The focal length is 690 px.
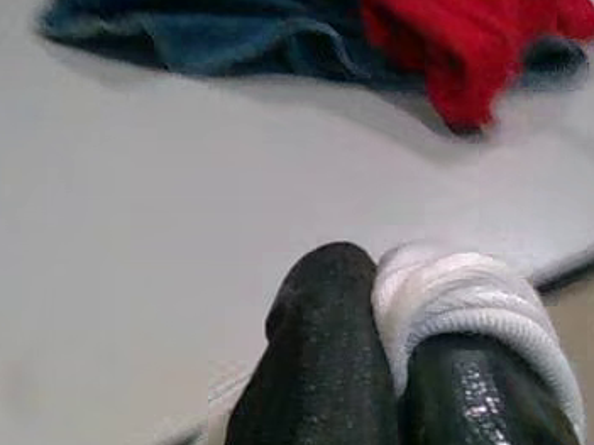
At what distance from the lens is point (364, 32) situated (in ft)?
1.362

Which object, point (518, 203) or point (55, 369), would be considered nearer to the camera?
point (55, 369)

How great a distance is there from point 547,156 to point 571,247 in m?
0.082

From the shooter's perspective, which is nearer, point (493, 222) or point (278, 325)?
point (278, 325)

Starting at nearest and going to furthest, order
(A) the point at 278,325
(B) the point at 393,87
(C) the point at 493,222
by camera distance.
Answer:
(A) the point at 278,325 → (C) the point at 493,222 → (B) the point at 393,87

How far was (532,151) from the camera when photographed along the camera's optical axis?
0.361 metres

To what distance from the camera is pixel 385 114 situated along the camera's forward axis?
38.8 centimetres

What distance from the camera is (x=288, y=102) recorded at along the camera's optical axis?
397mm

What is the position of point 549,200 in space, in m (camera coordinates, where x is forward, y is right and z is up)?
(0.321, 0.119, 0.010)

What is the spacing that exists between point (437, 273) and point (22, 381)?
19.1cm

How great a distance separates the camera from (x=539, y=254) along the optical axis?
0.285 meters

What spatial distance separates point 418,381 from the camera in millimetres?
65

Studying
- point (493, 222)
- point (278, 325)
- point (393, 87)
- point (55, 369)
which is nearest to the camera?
point (278, 325)

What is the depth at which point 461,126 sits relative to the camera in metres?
0.377

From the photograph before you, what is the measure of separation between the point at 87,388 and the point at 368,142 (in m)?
0.197

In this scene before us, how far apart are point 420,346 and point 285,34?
0.372m

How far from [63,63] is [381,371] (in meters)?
0.415

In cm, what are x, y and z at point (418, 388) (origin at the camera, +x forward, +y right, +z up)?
(6.4, 1.1, -1.6)

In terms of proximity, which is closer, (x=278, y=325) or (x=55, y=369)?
(x=278, y=325)

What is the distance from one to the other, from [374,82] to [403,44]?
0.094ft

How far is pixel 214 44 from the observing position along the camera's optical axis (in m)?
0.424

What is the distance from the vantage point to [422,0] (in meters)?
0.378

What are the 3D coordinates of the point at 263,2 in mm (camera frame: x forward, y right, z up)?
(447, -22, 142)
